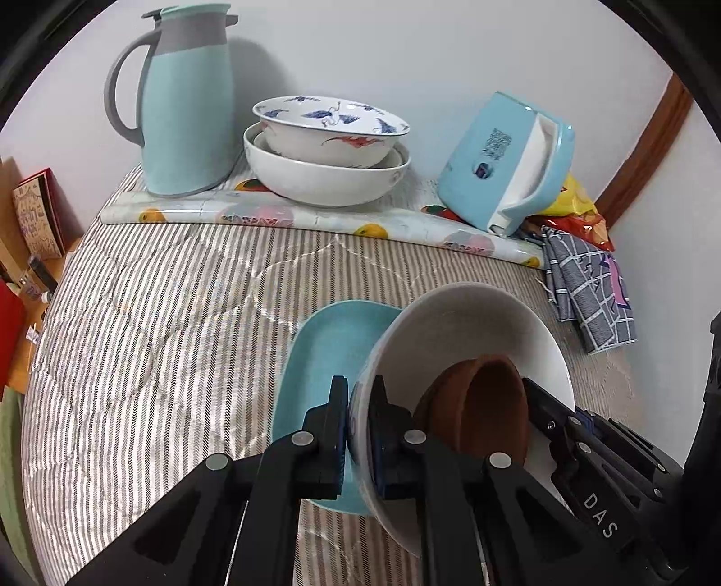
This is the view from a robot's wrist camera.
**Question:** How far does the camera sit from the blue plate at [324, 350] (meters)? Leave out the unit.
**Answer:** 0.192

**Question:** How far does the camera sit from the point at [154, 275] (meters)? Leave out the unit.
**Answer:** 0.211

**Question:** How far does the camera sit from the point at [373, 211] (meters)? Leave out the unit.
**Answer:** 0.302

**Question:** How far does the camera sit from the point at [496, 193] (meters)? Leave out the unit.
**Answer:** 0.300

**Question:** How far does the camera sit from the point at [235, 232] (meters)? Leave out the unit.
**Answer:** 0.257

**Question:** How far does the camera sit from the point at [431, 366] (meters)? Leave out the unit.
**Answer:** 0.130

